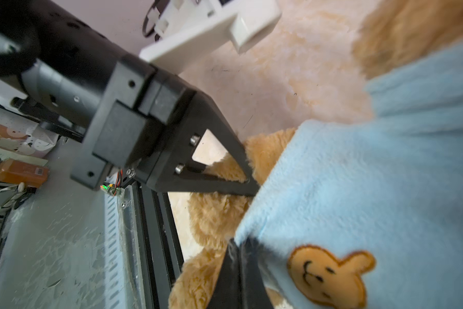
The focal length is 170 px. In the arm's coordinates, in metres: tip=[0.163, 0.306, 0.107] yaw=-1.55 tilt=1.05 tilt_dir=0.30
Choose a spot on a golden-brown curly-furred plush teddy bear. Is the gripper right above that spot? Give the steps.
Golden-brown curly-furred plush teddy bear: pixel (408, 29)
Where the gripper would land: (280, 248)
Offset right in the picture ≈ 0.087 m
Offset up in the picture ≈ 0.059 m
Picture right, in the arm's axes = (cos(yaw), sin(yaw)) = (cos(-1.55), sin(-1.55)) = (0.021, -1.000)
Picture up, in the arm's axes = (-sin(yaw), cos(yaw)) = (1.000, 0.021)
Move = offset right · picture right + offset up · picture up = 0.087 · (0.021, -1.000) + 0.059 · (1.000, 0.021) = (0.061, -0.086) m
New position = tip + move = (0.163, 0.306) + (0.061, -0.086) = (0.224, 0.220) m
Distance to move = √(0.061² + (-0.086)²) = 0.105 m
Lined up (within 0.02 m)? 0.105 ≥ 0.02, so no
